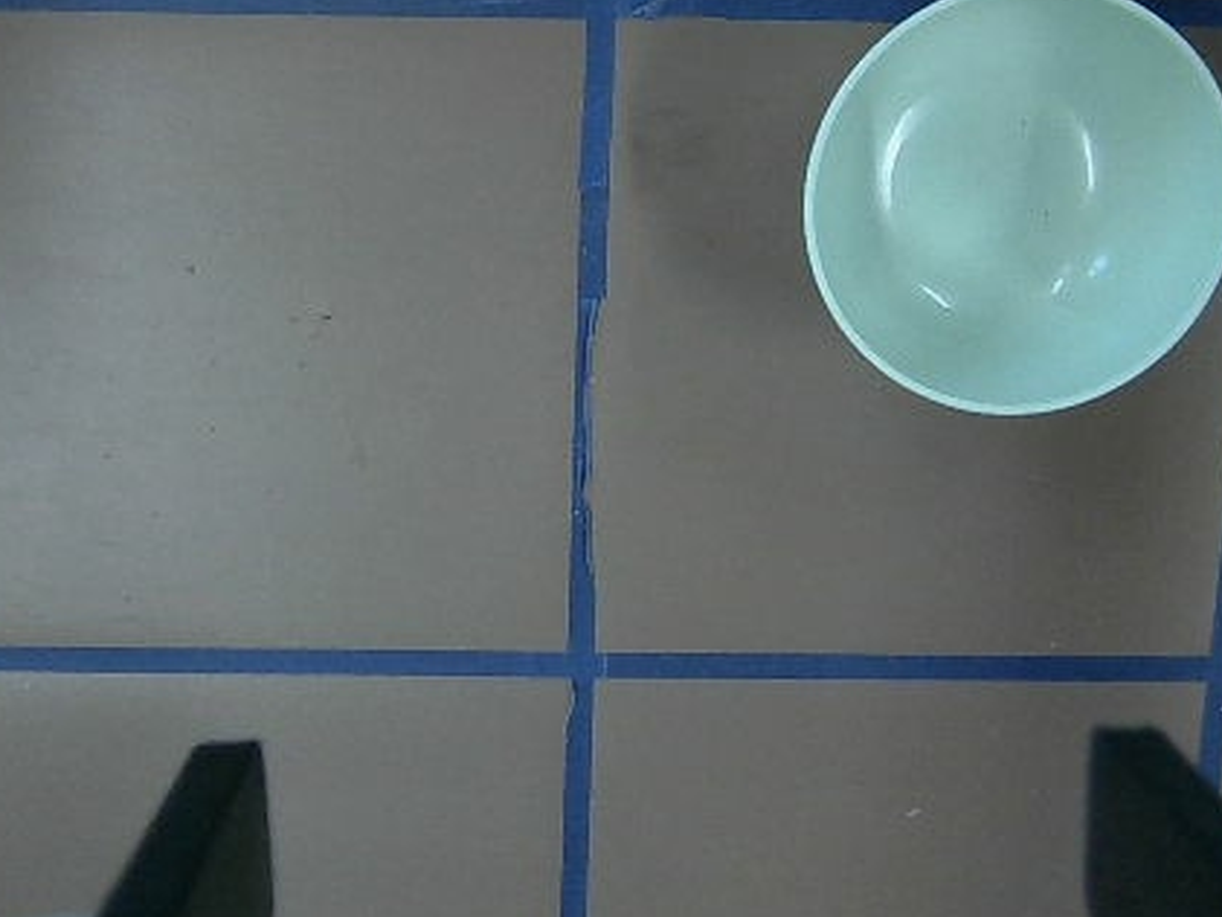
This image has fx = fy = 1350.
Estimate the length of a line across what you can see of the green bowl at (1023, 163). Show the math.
Physical size ≈ 13.5 cm
Opposite edges: (865, 354), (1181, 38)
Size in pixels = √((1181 − 865)² + (354 − 38)²) = 447 px
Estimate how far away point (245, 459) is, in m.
0.483
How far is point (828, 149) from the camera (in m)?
0.429
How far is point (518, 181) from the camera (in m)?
0.467
